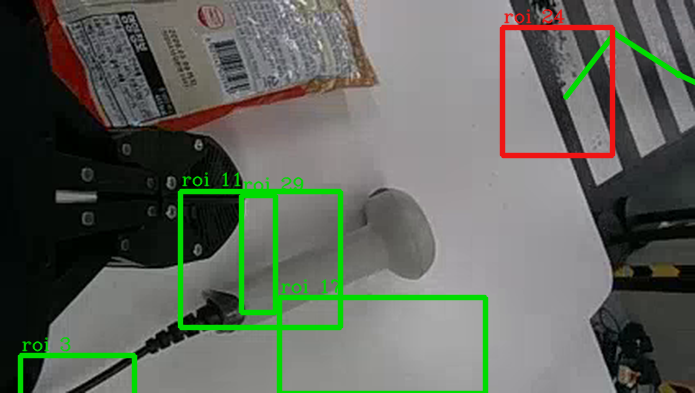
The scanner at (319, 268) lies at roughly 0.213 metres from the camera.
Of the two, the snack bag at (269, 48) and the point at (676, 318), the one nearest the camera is the snack bag at (269, 48).
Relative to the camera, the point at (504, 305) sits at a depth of 0.369 metres.
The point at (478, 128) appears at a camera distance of 0.401 metres.
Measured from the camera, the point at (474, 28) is 0.435 metres away.
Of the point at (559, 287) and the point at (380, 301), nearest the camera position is the point at (380, 301).
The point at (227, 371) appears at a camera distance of 0.223 metres.
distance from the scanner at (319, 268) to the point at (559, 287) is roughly 0.349 metres
